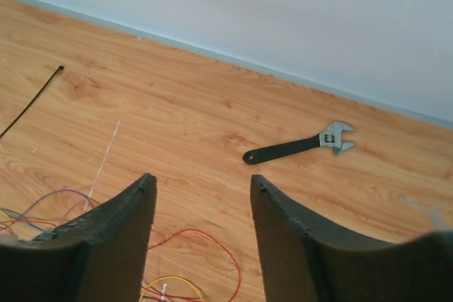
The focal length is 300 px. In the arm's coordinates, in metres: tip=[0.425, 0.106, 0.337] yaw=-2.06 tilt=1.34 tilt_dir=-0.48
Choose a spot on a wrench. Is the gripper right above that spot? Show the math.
Wrench: pixel (296, 146)
Going straight down, the gripper lands at: (207, 254)
Error right in the picture: about 0.148 m
Error up in the picture: about 0.167 m
Picture right, in the arm's axes = (cos(yaw), sin(yaw)) = (cos(-2.06), sin(-2.06)) = (-0.470, -0.883)
Picture up, in the arm's axes = (-sin(yaw), cos(yaw)) = (0.883, -0.470)
Move = error right * picture right + error up * picture up = 0.148 * (-0.470, -0.883) + 0.167 * (0.883, -0.470) = (0.078, -0.209) m
Goal = tip + move = (0.425, 0.106) + (0.078, -0.209) = (0.503, -0.103) m
Distance to move = sqrt(0.078^2 + (-0.209)^2) = 0.223 m
Lined up (within 0.02 m)? 0.223 >= 0.02, so no
